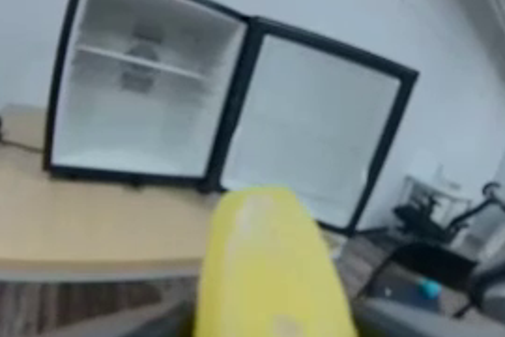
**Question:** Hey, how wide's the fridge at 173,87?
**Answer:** Somewhere near 46.9 centimetres.

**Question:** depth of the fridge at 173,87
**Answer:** 82.4 centimetres from the camera.

